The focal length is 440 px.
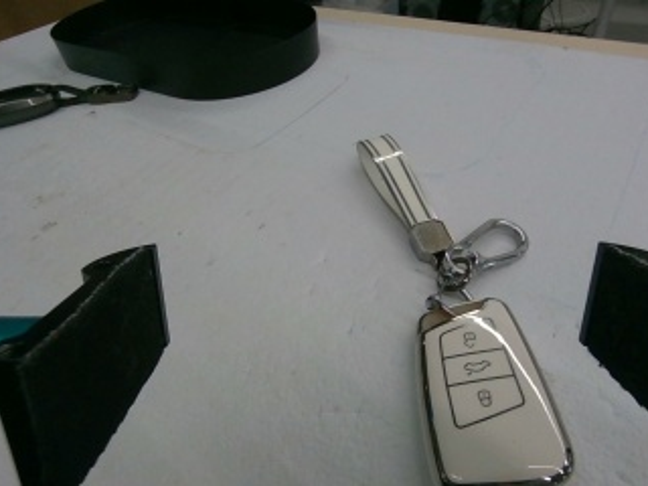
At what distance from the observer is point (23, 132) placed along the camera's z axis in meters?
0.343

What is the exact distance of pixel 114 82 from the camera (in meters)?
0.394

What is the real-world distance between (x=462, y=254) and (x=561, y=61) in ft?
0.746

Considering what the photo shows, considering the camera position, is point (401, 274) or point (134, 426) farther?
point (401, 274)

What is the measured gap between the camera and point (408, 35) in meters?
0.396

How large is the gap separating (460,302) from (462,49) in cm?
26.5

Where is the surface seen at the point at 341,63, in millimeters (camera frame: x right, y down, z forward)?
(14, -151, 369)

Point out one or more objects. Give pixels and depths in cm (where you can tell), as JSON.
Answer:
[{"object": "white key fob", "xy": [489, 395]}, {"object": "silver clip", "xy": [489, 244], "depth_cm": 20.2}, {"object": "white strap", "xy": [397, 183], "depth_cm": 22.4}]

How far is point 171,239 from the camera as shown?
0.230 metres

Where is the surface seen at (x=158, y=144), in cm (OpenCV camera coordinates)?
(-11.4, -6.8, 30.4)

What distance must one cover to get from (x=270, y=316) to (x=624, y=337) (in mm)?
132

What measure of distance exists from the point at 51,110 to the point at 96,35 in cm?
18.5

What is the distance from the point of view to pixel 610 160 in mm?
236

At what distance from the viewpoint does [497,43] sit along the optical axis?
362mm

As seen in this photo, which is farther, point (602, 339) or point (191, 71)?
point (191, 71)

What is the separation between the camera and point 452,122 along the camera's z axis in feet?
0.921

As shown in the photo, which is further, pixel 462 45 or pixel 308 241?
pixel 462 45

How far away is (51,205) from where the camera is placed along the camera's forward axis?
26.6cm
